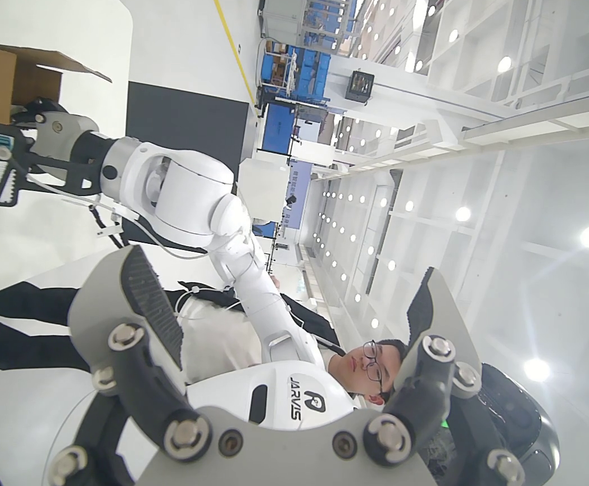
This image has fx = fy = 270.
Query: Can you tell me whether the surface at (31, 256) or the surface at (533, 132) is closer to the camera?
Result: surface at (31, 256)
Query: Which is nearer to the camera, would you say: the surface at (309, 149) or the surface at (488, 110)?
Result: surface at (488, 110)
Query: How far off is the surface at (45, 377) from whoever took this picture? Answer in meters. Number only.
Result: 0.39
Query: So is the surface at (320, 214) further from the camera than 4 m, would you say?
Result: Yep.
